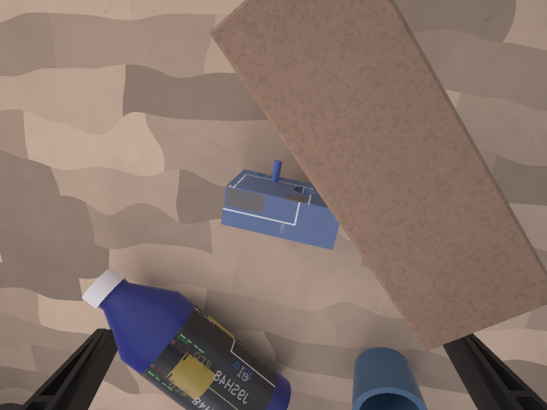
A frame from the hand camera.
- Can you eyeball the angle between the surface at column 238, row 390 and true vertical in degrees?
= 41
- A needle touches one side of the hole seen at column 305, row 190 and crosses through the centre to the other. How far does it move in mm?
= 14
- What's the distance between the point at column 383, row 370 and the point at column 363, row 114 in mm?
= 238
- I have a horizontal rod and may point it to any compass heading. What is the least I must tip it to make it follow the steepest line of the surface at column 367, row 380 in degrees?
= 85
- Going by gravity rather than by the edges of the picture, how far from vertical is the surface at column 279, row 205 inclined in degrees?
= 90
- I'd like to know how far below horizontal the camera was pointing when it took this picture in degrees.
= 68
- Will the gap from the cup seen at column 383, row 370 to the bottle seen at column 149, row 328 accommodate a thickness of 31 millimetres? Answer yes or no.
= Yes
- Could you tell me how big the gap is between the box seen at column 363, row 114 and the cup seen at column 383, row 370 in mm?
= 138
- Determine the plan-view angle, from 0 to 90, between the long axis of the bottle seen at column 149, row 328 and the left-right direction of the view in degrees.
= 40
